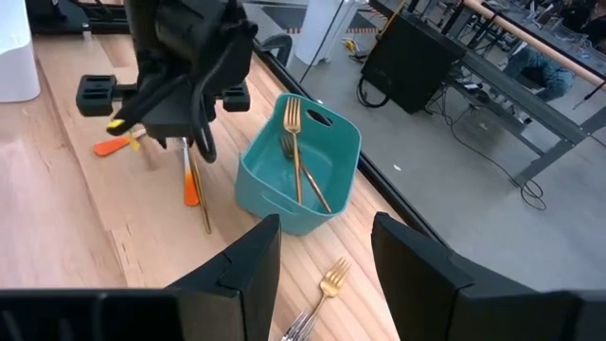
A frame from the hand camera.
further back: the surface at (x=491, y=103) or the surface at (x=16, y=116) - the surface at (x=491, y=103)
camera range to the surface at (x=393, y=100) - 8.5 feet
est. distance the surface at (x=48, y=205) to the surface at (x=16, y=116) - 0.5 feet
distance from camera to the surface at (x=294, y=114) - 1.6 feet
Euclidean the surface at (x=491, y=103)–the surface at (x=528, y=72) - 1.3 feet
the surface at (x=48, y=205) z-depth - 1.1 feet
